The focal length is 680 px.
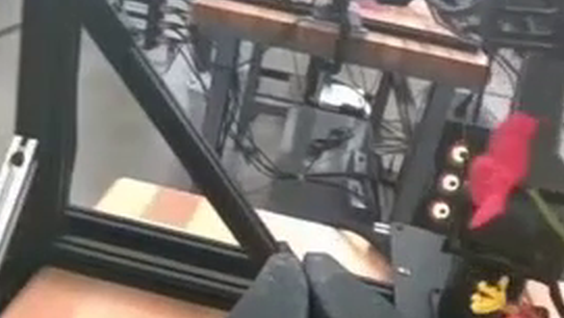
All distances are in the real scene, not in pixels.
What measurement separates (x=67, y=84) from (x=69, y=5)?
0.060 meters

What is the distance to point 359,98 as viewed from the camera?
3.135 meters

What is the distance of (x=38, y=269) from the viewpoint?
1.736ft

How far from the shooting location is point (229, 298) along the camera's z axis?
21.00 inches

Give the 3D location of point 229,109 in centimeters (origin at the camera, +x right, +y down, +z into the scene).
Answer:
(-14.9, -13.9, 189.5)

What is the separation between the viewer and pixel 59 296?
19.99 inches

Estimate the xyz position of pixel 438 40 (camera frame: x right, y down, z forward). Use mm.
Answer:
(387, -296, 1723)

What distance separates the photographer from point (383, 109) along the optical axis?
2.921m

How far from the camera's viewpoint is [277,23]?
168.4 cm

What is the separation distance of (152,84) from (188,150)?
0.055m

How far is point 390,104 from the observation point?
9.523 ft

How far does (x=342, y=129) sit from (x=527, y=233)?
2.422 metres

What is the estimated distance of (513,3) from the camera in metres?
0.271

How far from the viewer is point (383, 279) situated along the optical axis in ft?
1.979

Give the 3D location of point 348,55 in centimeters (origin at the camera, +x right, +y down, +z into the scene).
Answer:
(16.2, -25.7, 169.8)

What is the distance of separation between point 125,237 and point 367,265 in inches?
8.77
